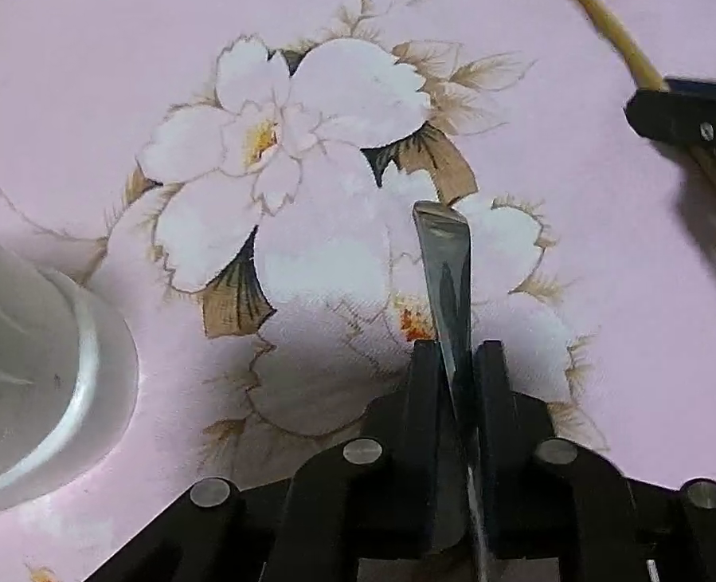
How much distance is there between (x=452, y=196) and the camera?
145 mm

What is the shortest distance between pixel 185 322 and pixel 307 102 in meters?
0.081

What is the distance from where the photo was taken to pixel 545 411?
0.092m

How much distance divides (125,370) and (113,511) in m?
0.040

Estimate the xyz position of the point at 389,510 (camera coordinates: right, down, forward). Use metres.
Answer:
(0.004, 0.035, 0.073)

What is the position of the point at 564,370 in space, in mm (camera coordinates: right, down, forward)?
(55, 23, 124)

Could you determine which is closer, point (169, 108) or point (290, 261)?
point (290, 261)

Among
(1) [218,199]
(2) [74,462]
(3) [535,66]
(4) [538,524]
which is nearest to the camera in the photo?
(4) [538,524]

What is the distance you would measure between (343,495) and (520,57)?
0.167 meters

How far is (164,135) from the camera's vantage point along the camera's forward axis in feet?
0.507

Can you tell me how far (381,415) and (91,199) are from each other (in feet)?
0.397

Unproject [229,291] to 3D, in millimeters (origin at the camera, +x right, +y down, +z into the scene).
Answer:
(-36, 1, 133)

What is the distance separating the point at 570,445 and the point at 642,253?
8.8cm

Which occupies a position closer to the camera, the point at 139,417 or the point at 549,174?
the point at 139,417

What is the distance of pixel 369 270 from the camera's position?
134mm

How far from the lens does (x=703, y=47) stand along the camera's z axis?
16.7 centimetres

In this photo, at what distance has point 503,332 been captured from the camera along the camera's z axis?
128 millimetres

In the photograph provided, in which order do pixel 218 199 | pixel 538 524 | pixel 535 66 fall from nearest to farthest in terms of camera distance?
pixel 538 524, pixel 218 199, pixel 535 66

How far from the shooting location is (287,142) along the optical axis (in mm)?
149

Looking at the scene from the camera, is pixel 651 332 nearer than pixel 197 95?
Yes

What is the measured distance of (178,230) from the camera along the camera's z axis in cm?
14.2

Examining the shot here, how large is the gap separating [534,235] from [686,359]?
0.204 feet

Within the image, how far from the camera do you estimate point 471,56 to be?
166 millimetres
